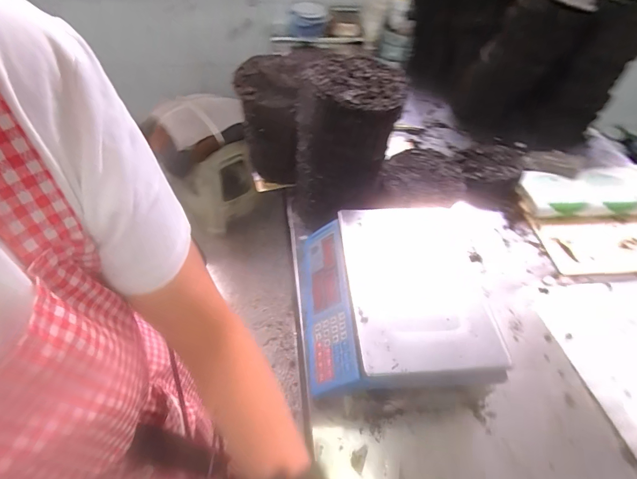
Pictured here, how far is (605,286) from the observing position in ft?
2.664

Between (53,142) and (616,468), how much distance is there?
0.877m

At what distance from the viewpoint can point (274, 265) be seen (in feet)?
5.190

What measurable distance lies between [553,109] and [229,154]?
114.9cm

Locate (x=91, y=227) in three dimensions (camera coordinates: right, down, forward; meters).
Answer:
(-0.120, -0.006, 0.185)

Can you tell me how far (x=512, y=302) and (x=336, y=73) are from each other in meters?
0.625

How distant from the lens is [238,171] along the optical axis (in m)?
1.827

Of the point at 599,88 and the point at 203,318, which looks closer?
the point at 203,318

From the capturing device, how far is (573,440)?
62.6 cm

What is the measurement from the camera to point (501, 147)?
1030 millimetres

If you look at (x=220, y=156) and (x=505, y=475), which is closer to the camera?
(x=505, y=475)

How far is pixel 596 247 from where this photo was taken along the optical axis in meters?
0.882

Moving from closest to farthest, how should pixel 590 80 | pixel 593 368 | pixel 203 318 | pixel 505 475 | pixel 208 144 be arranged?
pixel 203 318
pixel 505 475
pixel 593 368
pixel 590 80
pixel 208 144

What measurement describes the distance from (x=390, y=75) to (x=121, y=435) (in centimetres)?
68.5

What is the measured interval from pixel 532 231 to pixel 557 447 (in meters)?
0.514

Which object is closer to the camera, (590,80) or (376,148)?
(376,148)

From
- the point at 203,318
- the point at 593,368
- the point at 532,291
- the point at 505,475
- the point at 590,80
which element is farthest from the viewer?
the point at 590,80

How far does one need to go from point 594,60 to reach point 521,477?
1059 mm

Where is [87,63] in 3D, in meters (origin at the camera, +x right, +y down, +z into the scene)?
(-0.111, -0.084, 0.168)

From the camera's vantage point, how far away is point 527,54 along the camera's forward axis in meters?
1.008

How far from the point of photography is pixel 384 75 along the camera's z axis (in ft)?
2.231

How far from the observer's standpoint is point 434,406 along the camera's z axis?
0.650m

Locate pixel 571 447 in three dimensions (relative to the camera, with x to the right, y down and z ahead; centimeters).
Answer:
(44.6, 36.5, 61.9)
